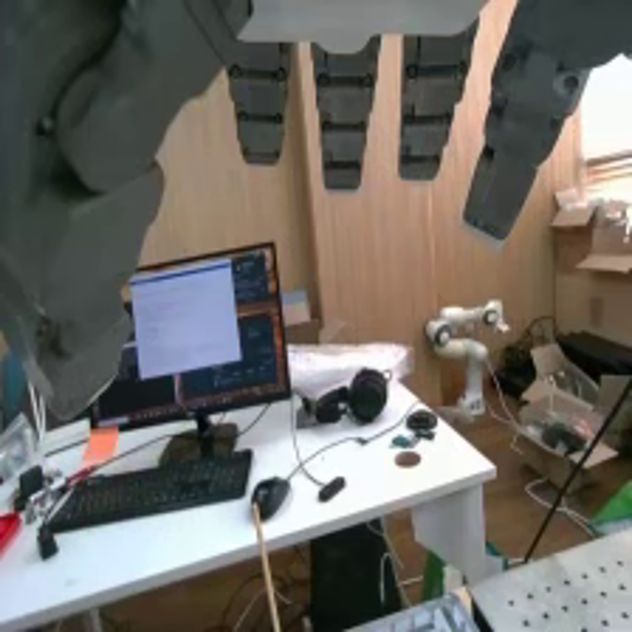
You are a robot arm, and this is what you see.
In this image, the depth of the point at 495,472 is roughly 0.788 m.
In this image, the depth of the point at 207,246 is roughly 2.678 m.
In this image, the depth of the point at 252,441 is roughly 1.050 m.
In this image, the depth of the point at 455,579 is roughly 0.984 m.
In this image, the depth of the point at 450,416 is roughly 2.640 m.
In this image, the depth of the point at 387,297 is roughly 2.726 m.
